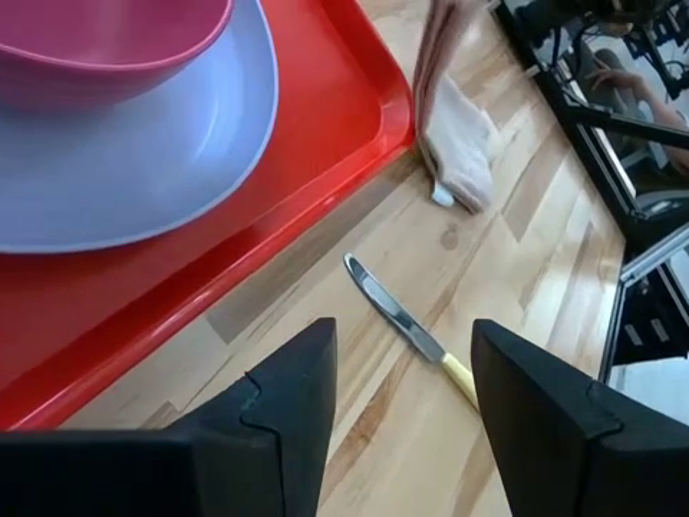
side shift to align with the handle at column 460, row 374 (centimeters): right 5.7
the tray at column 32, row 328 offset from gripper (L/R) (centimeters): left 14.8
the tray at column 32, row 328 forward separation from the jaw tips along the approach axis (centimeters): 7.0
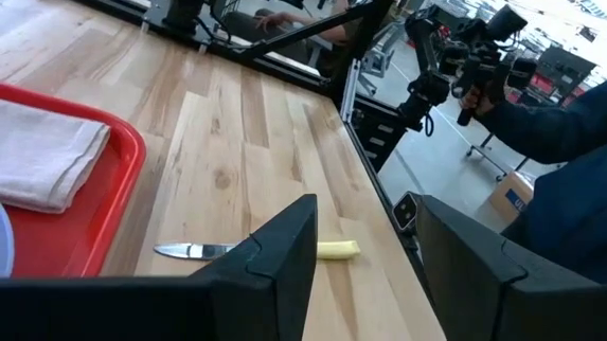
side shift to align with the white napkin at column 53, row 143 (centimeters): left 28.7
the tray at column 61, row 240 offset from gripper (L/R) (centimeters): left 22.9
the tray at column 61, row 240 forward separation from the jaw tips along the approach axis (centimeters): 12.8
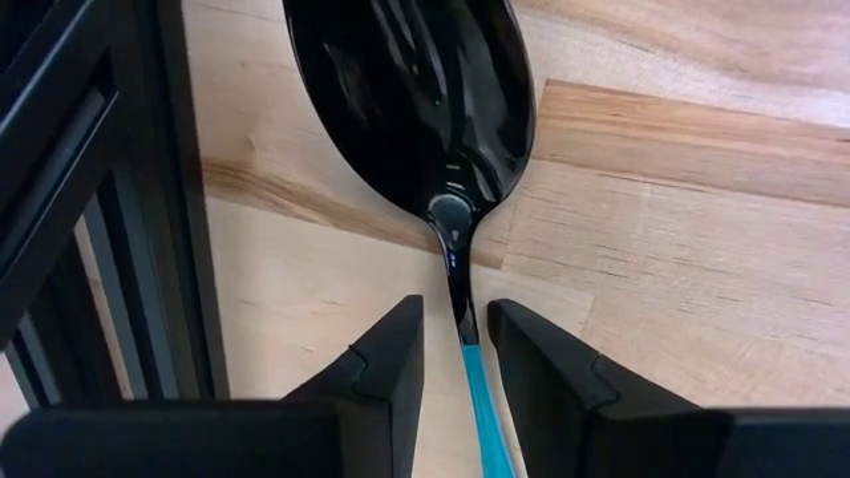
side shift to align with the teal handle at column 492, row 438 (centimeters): right 0.7
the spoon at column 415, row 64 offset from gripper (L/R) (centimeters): left 1.2
